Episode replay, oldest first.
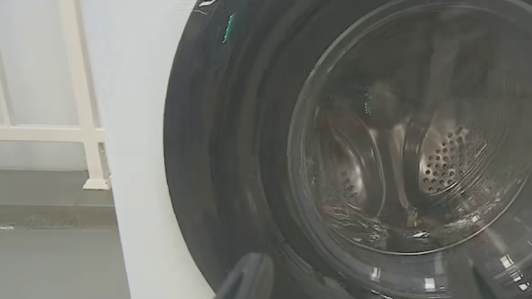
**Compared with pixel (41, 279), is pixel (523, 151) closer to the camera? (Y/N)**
Y

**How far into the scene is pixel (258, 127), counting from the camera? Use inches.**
15.3 in.

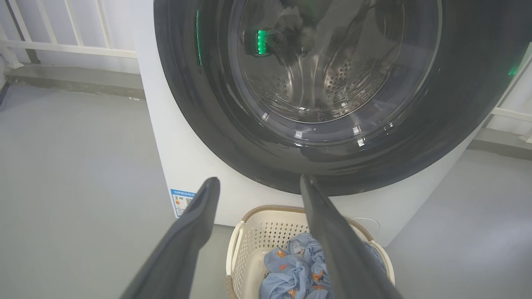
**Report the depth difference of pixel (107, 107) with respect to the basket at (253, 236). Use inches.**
Close to 23.5 in.

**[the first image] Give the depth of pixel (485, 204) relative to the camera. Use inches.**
It's roughly 17.5 in from the lens.

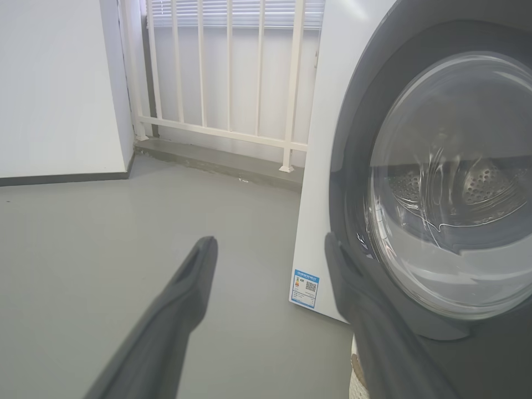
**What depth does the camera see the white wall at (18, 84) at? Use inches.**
I'd estimate 51.0 in.

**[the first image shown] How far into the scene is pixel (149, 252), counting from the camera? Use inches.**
About 17.2 in from the camera.

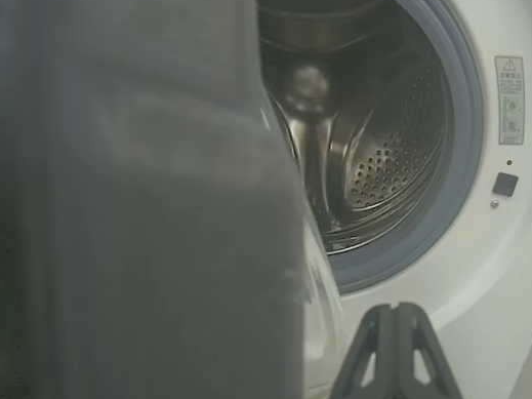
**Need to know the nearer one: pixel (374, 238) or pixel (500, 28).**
Going with pixel (500, 28).

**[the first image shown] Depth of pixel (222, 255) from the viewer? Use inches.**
It's about 15.9 in away.

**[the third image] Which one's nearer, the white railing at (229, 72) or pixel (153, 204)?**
Pretty sure it's pixel (153, 204).

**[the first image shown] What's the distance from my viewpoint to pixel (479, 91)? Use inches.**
Approximately 15.8 in.

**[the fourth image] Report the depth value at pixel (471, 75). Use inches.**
It's 17.3 in away.

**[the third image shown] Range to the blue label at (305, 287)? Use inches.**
About 27.0 in from the camera.

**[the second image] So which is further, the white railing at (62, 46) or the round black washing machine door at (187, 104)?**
The white railing, it's more distant.

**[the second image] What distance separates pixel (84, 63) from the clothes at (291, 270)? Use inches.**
Just about 71.4 in.

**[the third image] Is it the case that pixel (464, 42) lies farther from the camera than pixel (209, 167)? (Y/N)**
N

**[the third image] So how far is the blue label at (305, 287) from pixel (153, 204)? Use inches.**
Straight line: 35.2 in.

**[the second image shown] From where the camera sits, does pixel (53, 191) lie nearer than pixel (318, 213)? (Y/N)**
N

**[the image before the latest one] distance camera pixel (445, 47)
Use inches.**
It's roughly 15.2 in from the lens.

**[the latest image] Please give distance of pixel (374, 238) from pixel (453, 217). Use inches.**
Roughly 3.4 in.

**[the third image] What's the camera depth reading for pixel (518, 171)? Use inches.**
Approximately 17.1 in.

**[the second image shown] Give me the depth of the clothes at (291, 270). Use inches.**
Estimated at 15.8 in.

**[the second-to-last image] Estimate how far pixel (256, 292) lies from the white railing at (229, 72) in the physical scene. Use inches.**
Roughly 49.6 in in a straight line.

